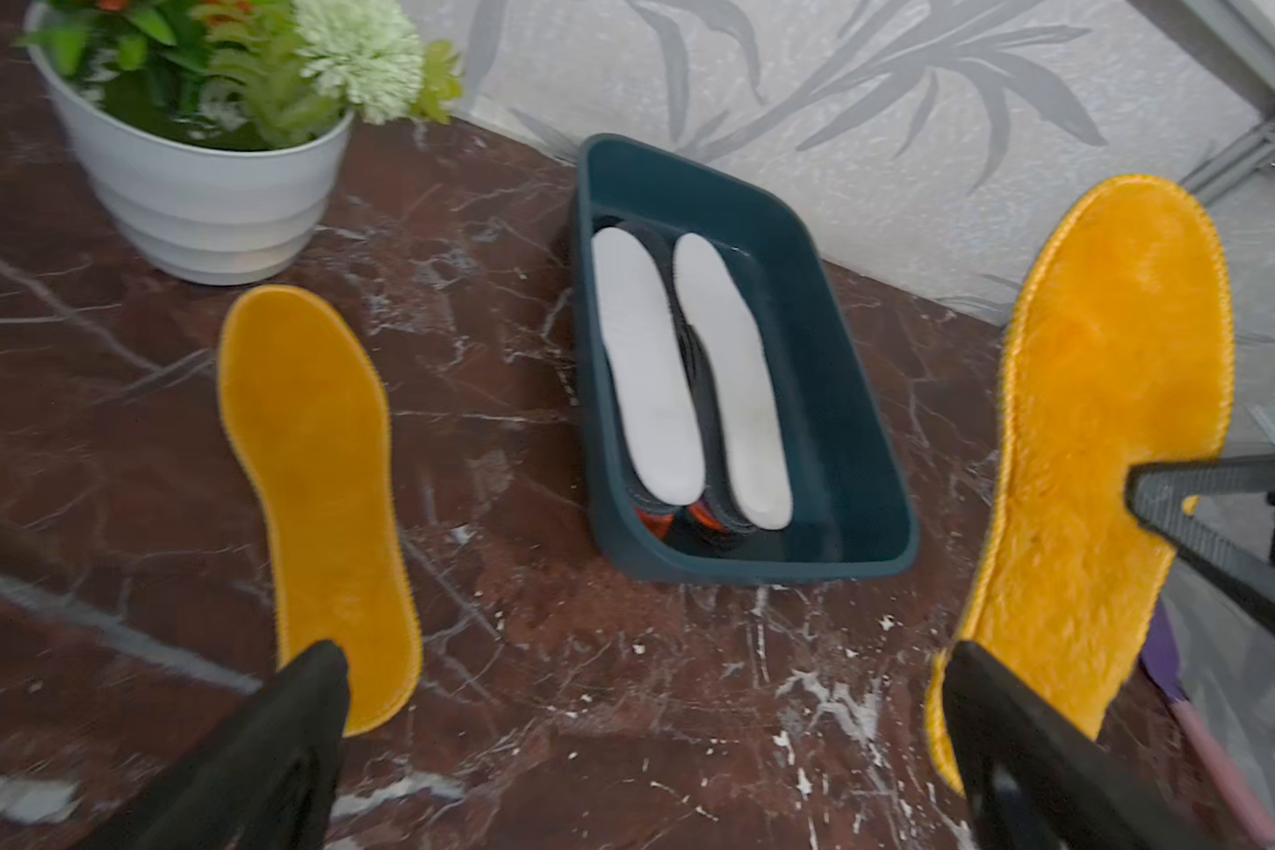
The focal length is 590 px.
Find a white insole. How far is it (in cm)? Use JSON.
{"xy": [710, 298], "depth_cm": 47.7}
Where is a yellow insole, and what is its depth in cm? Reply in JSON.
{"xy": [306, 419], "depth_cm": 32.7}
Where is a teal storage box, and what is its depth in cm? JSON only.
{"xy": [851, 536], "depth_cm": 45.6}
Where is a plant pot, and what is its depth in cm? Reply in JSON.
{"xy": [219, 214], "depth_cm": 29.3}
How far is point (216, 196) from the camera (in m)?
0.28
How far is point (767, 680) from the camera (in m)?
0.38
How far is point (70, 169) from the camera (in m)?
0.34
